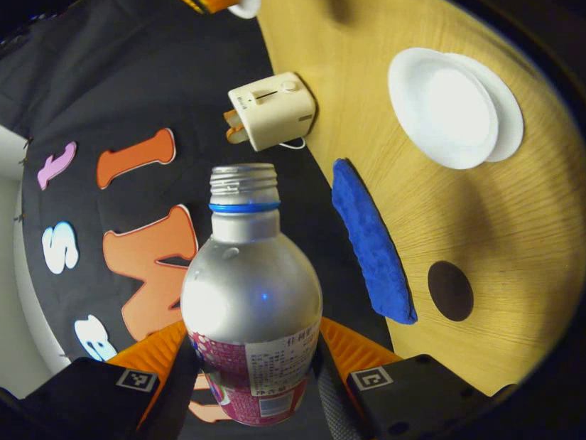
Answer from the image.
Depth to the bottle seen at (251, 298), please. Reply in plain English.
From where the picture was taken, the bottle seen at (251, 298) is about 3.0 inches away.
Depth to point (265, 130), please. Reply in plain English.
From where the picture was taken, point (265, 130) is about 16.6 inches away.
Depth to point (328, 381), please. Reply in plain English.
From where the picture was taken, point (328, 381) is about 3.0 inches away.
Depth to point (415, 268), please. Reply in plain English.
From where the picture was taken, point (415, 268) is about 12.0 inches away.
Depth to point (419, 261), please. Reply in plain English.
From where the picture was taken, point (419, 261) is about 11.4 inches away.
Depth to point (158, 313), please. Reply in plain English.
From where the picture was taken, point (158, 313) is about 17.9 inches away.
